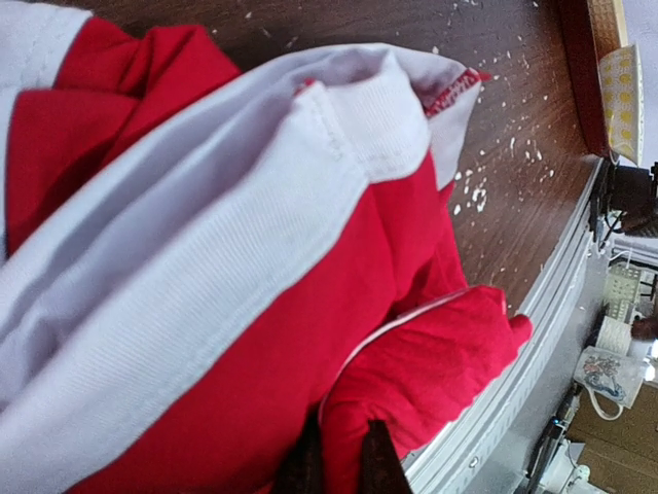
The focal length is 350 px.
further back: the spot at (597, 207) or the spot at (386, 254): The spot at (597, 207)
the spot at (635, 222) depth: 315 mm
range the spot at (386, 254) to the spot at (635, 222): 430 mm
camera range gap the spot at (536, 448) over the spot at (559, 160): 258 mm
